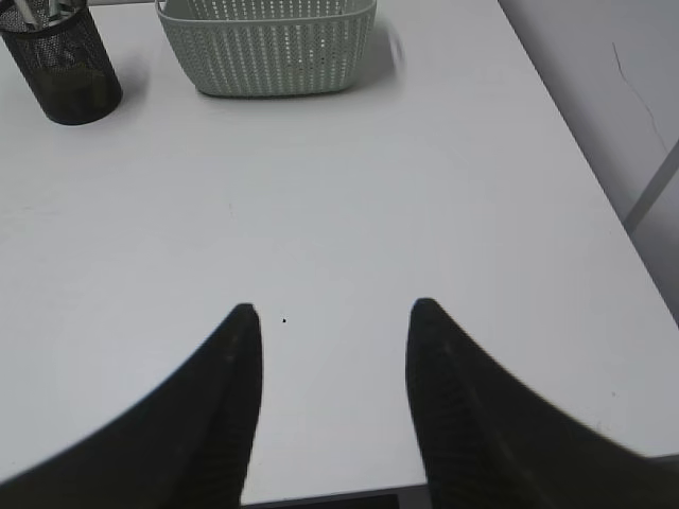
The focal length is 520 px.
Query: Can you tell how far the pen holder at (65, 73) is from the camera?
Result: about 46.3 cm
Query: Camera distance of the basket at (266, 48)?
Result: about 46.1 cm
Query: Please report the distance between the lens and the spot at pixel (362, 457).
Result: about 31.3 cm
